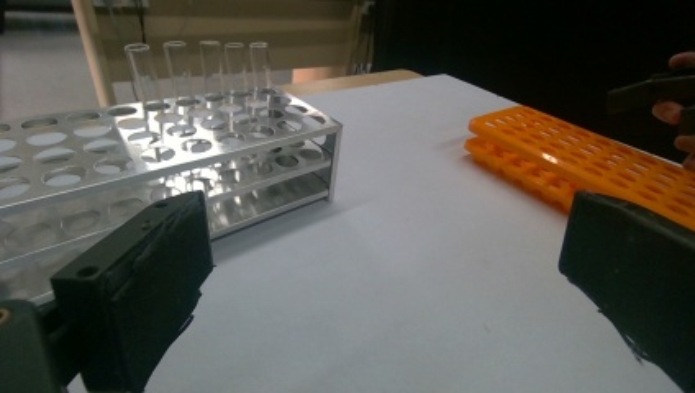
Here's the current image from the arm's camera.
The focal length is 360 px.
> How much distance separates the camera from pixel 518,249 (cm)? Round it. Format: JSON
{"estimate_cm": 30}
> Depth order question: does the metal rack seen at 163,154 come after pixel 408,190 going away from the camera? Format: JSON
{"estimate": false}
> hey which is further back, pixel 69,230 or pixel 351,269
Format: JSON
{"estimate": "pixel 351,269"}
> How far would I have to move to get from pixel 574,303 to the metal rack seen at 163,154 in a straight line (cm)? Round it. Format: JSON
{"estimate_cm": 30}
